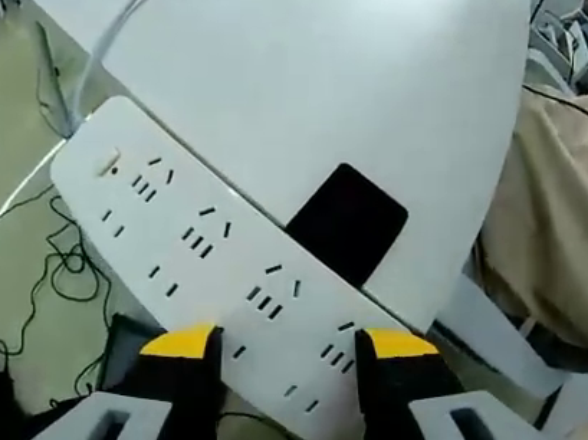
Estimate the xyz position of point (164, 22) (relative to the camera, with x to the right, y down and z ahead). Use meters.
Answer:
(-0.111, -0.166, 0.200)

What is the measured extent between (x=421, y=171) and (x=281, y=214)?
0.09 meters

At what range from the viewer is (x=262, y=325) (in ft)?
0.42

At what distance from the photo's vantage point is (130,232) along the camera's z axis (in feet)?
0.44

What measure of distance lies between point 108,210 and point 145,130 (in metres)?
0.05

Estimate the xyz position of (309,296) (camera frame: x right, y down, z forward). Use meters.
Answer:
(0.007, 0.035, 0.132)

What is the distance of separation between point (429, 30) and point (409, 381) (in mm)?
295

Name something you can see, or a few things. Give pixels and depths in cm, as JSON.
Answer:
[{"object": "white table", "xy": [350, 46], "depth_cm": 20.5}, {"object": "white power strip", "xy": [199, 255], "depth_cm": 13.4}]

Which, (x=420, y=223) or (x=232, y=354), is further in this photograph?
(x=420, y=223)

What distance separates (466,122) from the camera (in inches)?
7.67

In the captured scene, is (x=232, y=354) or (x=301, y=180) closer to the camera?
(x=232, y=354)

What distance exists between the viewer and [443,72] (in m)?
0.21

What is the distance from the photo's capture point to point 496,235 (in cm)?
28.1

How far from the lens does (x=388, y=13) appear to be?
23.2 centimetres

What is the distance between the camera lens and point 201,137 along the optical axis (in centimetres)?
16.7

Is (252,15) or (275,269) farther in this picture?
(252,15)

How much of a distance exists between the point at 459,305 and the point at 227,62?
0.28 metres

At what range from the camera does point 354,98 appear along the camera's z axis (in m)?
0.19
